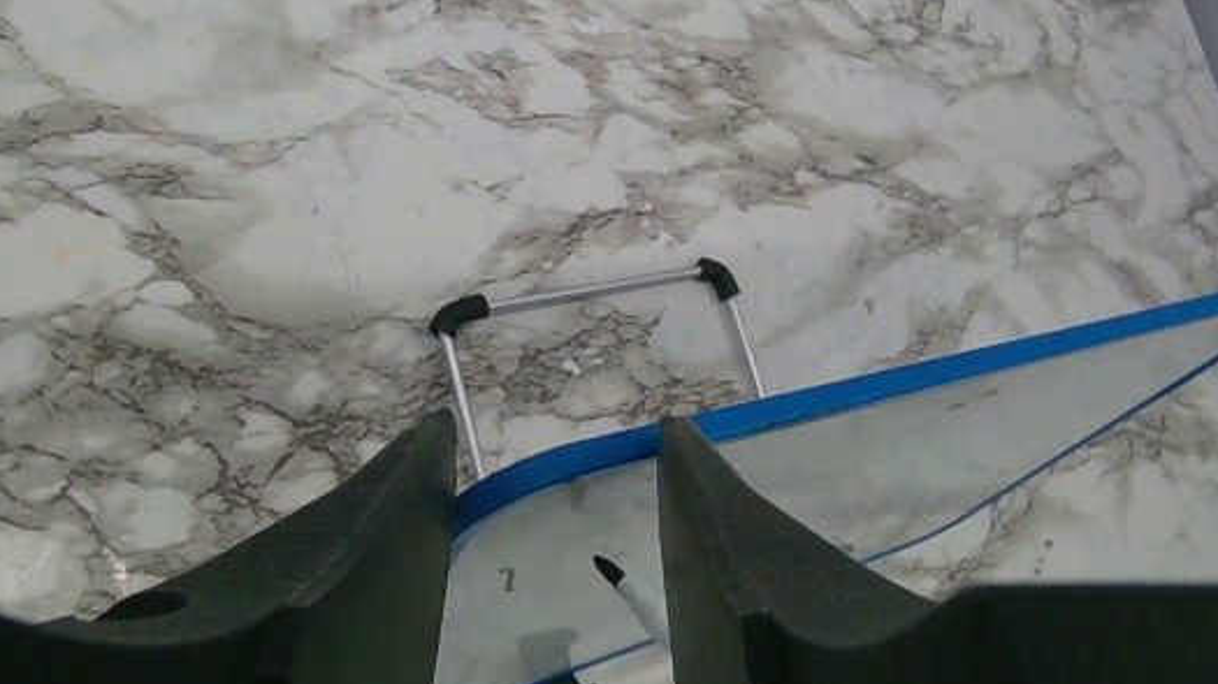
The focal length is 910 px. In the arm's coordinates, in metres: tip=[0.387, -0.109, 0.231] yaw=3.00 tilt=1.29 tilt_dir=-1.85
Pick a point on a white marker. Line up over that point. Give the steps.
White marker: at (606, 566)
Where the gripper would land: (553, 438)
Gap right in the picture: about 0.042 m
Gap up in the picture: about -0.012 m
Picture right, in the arm's axes = (cos(yaw), sin(yaw)) = (cos(3.00), sin(3.00)) = (-0.990, 0.141)
Picture up, in the arm's axes = (-sin(yaw), cos(yaw)) = (-0.141, -0.990)
Move = gap right * picture right + gap up * picture up = 0.042 * (-0.990, 0.141) + (-0.012) * (-0.141, -0.990) = (-0.040, 0.018) m
Target = tip + move = (0.387, -0.109) + (-0.040, 0.018) = (0.347, -0.091) m
Length of the move = sqrt((-0.040)^2 + 0.018^2) = 0.044 m
Lined up before moving (within 0.02 m)? 0.044 >= 0.02, so no
